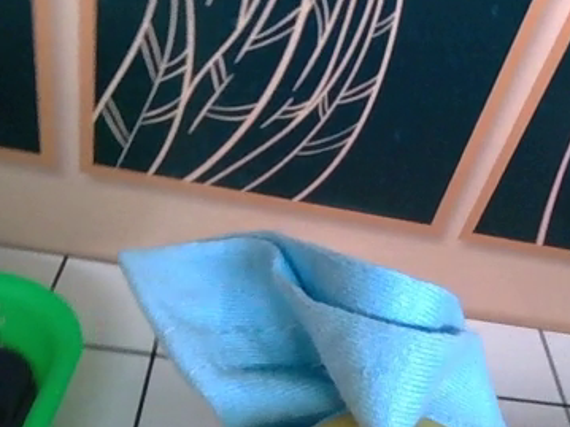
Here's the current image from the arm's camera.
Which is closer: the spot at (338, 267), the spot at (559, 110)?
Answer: spot at (338, 267)
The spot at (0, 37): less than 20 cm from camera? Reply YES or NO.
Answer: NO.
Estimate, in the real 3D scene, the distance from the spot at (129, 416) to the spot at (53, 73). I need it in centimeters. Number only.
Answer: 27.2
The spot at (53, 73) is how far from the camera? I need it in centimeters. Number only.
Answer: 50.5
